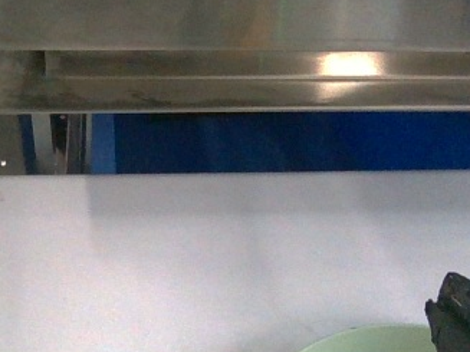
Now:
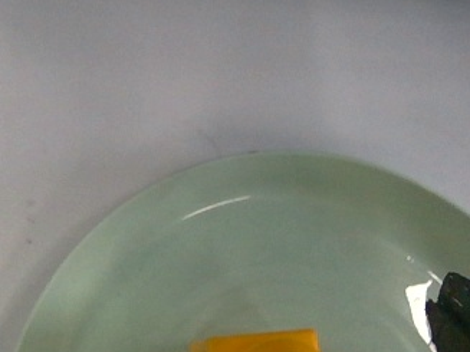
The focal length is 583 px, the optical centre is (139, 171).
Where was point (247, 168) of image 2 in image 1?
[349, 344]
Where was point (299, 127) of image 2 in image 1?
[373, 311]
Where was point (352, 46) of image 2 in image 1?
[392, 247]
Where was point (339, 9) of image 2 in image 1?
[374, 222]
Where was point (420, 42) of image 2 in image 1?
[439, 240]
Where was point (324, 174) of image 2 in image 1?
[407, 343]
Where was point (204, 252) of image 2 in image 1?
out of view
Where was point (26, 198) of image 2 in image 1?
out of view
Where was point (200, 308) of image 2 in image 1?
out of view
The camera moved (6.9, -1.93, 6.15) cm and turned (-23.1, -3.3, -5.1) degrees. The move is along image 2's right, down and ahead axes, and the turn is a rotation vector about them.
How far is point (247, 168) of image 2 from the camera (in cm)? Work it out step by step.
Same point in image 1: (349, 344)
Lens distortion: small
Without the rotation = (349, 344) rotated by (23.1, 3.3, 5.1) degrees = (373, 124)
Parallax in x = 373 - 247 = 126 px
Pixels from centre = 373 - 139 = 234 px
Depth = (focal length * move right - pixels from centre * move ahead) / parallax = (583 * 6.9 - 234 * 6.15) / 126 = (4022.7 - 1439.1) / 126 = 2583.6 / 126 = 20.5 cm
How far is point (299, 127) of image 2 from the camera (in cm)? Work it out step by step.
Same point in image 1: (373, 311)
Lens distortion: small
Without the rotation = (373, 311) rotated by (23.1, 3.3, 5.1) degrees = (405, 95)
Parallax in x = 405 - 299 = 106 px
Pixels from centre = 405 - 139 = 266 px
Depth = (focal length * move right - pixels from centre * move ahead) / parallax = (583 * 6.9 - 266 * 6.15) / 106 = (4022.7 - 1635.9) / 106 = 2386.8 / 106 = 22.5 cm
